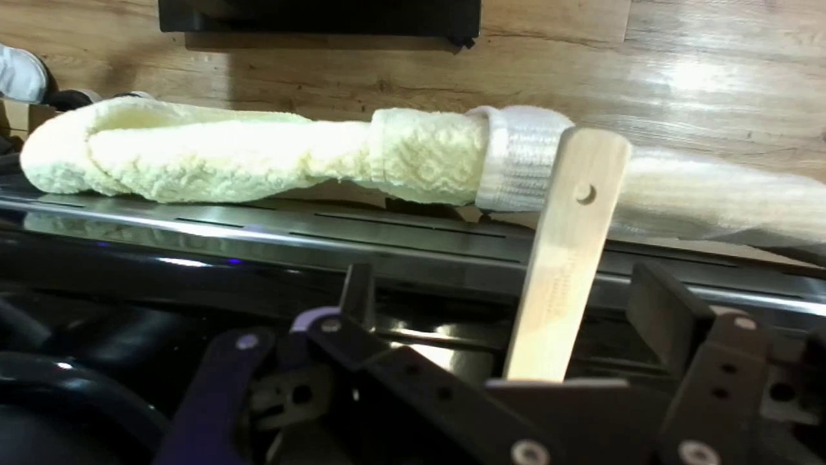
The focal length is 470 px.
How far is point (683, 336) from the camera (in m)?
0.13
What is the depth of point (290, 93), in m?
1.11
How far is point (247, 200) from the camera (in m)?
0.30
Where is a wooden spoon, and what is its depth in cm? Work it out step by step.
Location: (568, 258)
Edges: (532, 248), (598, 266)
Size in pixels = √((598 - 532)² + (266 - 248)²) = 68 px
Actual size ≈ 2.5 cm
Distance from the camera = focal length · actual size / size in pixels = 470 · 2.5 / 68 = 17.3 cm
